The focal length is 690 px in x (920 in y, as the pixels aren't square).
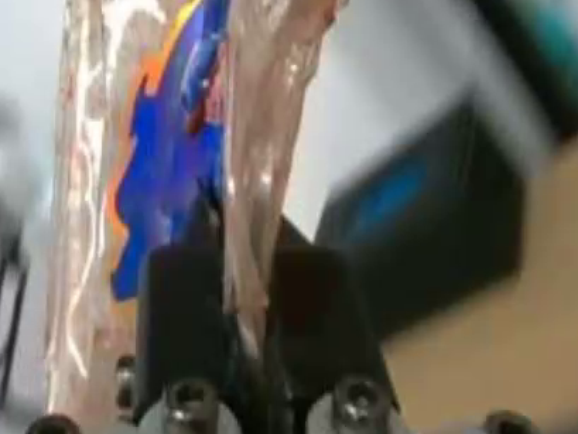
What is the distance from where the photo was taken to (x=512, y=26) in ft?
2.696

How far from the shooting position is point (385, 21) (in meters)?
0.851

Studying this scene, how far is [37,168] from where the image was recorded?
812 millimetres

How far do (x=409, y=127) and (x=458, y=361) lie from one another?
0.777 ft

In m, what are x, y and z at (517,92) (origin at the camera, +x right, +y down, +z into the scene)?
(0.257, -0.107, 0.852)

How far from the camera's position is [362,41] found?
80.7cm

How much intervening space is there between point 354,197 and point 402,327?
130 millimetres

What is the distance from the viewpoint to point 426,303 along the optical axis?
27.42 inches

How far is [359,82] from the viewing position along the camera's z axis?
2.554ft

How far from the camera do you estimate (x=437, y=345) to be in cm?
69.6

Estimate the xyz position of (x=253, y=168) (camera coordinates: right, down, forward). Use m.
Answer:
(-0.007, -0.006, 0.118)

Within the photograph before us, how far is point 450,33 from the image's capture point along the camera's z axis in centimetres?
95.7

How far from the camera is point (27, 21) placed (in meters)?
0.844

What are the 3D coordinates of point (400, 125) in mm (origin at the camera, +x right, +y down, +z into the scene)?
(121, -77, 815)
